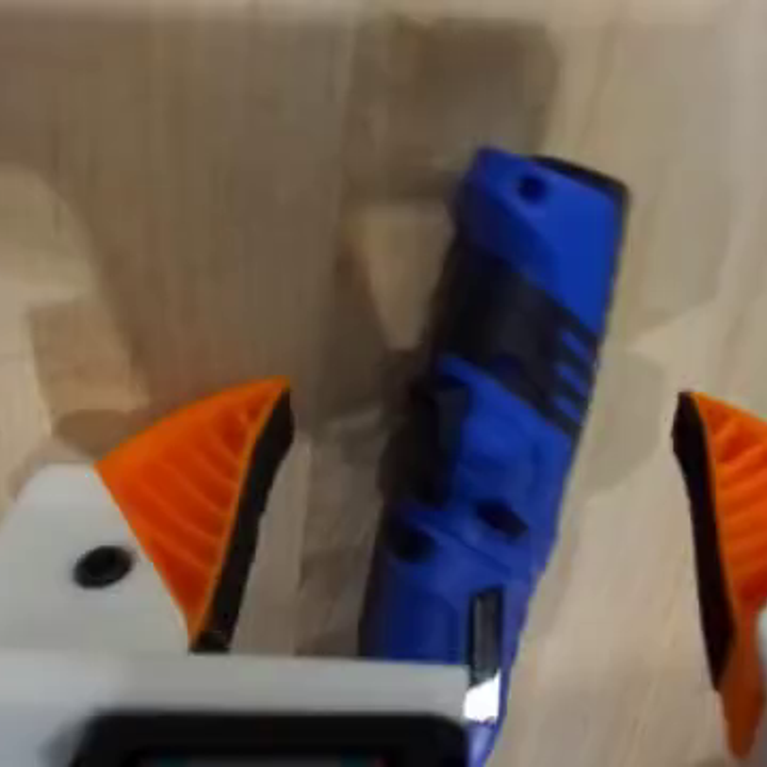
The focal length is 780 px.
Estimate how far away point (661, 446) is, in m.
0.264
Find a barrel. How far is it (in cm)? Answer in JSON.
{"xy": [497, 427], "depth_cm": 18.4}
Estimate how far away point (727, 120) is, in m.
0.218
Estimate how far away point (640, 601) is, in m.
0.293
